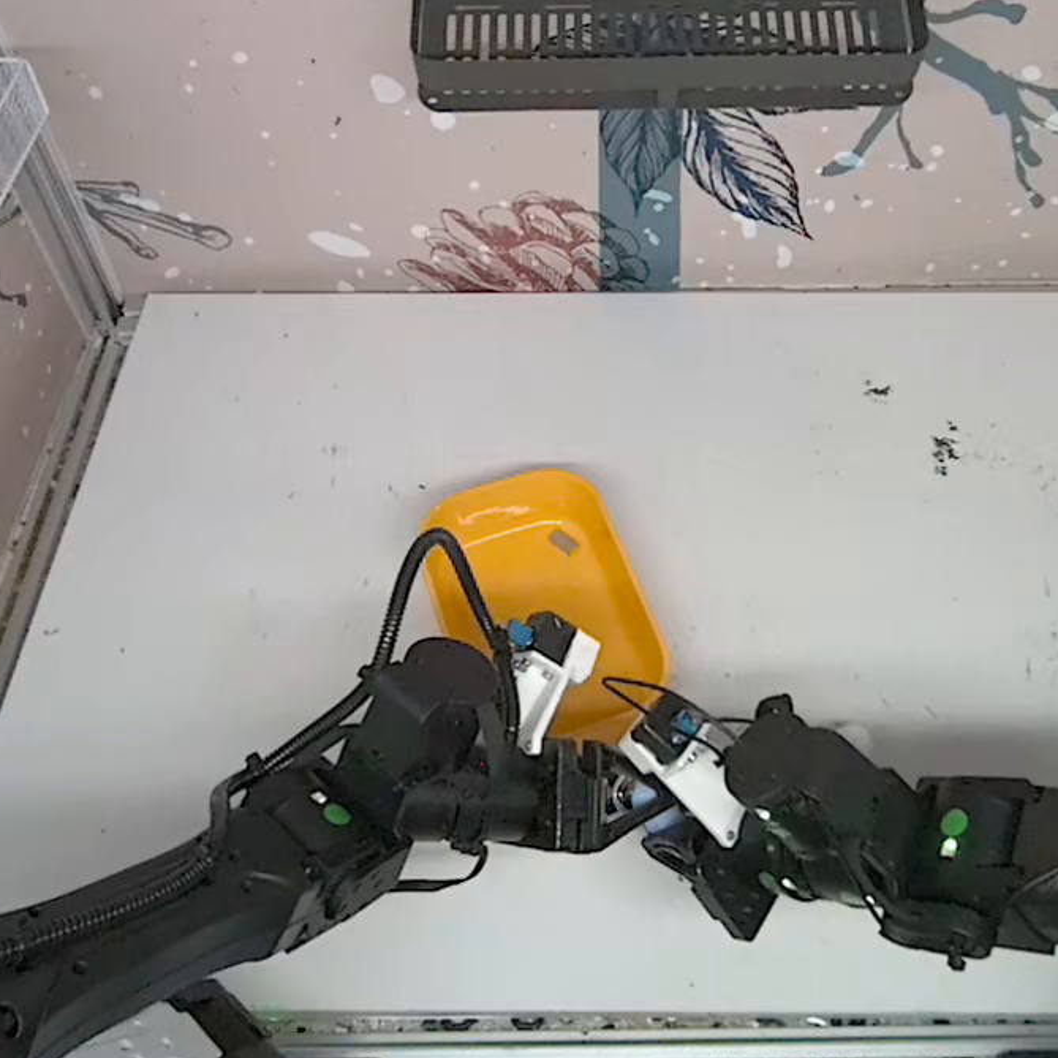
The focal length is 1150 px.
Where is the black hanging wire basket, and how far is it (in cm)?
(663, 24), 105.8 cm
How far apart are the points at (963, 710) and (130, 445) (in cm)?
80.4
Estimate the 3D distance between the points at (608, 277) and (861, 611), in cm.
46.8
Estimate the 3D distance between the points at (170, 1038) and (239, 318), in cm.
75.7
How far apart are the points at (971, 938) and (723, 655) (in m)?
0.406
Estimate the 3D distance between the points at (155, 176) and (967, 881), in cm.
97.8
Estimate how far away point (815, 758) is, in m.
0.608
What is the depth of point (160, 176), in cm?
116.7
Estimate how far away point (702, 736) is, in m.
0.706
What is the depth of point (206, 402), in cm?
116.6
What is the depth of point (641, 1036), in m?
0.804
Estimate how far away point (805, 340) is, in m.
1.218
